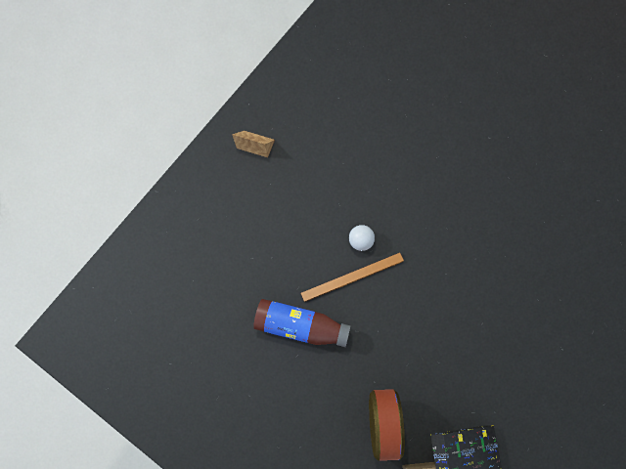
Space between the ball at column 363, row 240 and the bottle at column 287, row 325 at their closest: 107 mm
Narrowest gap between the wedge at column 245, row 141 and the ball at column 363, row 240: 183 mm
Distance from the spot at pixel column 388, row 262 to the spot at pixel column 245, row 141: 285 mm
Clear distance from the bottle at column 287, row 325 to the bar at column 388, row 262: 17 mm
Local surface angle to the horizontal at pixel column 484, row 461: 42°
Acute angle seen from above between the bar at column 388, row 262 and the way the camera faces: 71°
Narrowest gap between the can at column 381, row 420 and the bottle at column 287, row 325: 68 mm
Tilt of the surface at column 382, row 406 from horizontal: 30°
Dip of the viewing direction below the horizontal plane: 72°
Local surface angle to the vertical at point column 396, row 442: 62°
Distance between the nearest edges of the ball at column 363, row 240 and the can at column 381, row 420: 198 mm
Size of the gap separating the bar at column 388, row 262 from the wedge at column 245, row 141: 225 mm
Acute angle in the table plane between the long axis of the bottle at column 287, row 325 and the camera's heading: 72°
